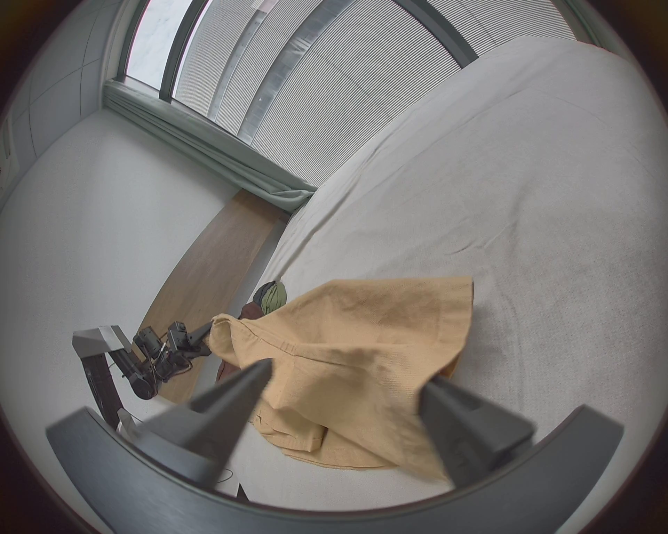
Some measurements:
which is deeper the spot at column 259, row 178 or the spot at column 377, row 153 The spot at column 259, row 178.
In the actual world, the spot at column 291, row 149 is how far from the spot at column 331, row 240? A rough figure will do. ~991 mm.
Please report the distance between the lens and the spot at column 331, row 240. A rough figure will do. ~477 mm.
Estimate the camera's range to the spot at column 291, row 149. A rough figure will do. ~1081 mm.
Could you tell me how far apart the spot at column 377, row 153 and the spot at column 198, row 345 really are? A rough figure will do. ~796 mm.
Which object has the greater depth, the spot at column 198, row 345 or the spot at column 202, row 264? The spot at column 202, row 264.
